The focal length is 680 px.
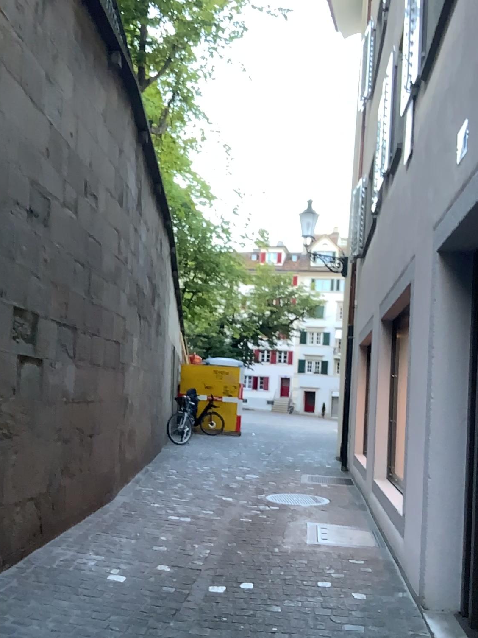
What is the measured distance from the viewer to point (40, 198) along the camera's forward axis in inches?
186

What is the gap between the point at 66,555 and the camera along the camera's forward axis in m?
4.56

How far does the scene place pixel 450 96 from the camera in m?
3.78

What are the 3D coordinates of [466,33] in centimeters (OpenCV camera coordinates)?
(110, -138, 334)

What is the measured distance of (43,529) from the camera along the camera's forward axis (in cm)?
487

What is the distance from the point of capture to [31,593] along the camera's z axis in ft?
12.2

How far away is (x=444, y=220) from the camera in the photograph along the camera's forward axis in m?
3.59

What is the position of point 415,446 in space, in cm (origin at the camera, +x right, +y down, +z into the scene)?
(114, 82, 439)

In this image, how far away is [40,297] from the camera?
4801mm

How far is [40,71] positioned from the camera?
465 centimetres

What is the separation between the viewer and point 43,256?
484 centimetres

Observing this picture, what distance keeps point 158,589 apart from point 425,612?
153 centimetres

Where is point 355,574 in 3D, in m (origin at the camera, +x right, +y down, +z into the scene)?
(0.79, 1.72, 4.58)

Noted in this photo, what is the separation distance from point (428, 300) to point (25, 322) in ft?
8.55
